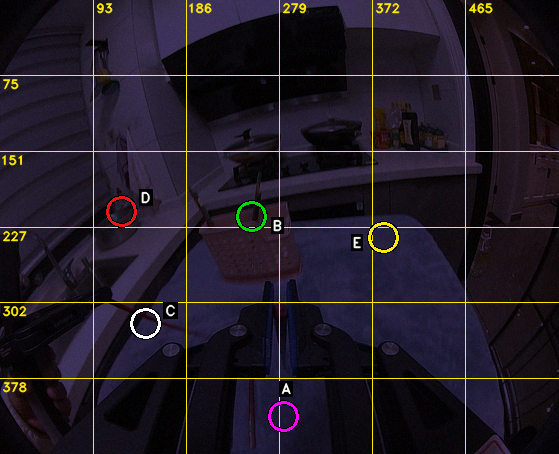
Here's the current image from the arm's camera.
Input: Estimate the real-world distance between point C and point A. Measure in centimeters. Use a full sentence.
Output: The 3D distance between point C and point A comes to 39.6 centimeters.
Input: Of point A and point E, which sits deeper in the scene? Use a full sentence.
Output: When point A and point E are compared by camera distance, the farther is point E.
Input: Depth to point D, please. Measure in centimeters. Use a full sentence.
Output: The z-distance from the camera to point D is 89.3 centimeters.
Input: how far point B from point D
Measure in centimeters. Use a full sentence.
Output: distance from point B to point D is roughly 87.7 centimeters
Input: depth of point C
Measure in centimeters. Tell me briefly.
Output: From the lens, point C is about 42.2 centimeters away.
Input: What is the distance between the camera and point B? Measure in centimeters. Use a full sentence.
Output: Relative to the camera, point B sits at a depth of 46.1 centimeters.
